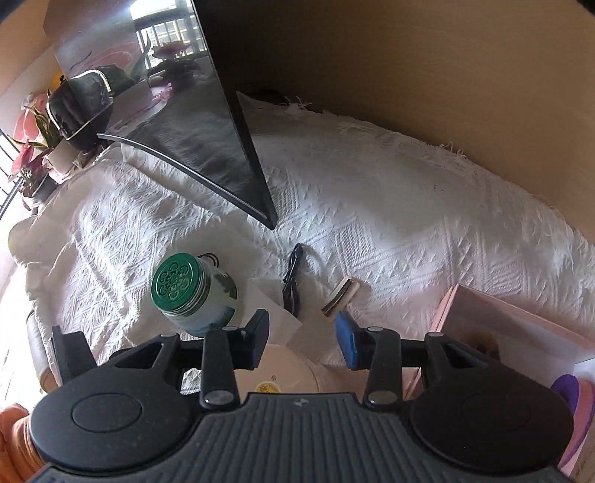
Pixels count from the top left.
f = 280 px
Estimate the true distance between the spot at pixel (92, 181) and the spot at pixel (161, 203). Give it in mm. Estimated: 301 millimetres.
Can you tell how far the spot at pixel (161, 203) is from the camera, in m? Roughly 0.369 metres from the viewpoint.
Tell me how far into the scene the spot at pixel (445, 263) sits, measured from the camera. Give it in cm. 22.3 centimetres.
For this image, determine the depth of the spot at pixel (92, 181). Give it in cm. Roughly 47.8 centimetres.
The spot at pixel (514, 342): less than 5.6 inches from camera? No.
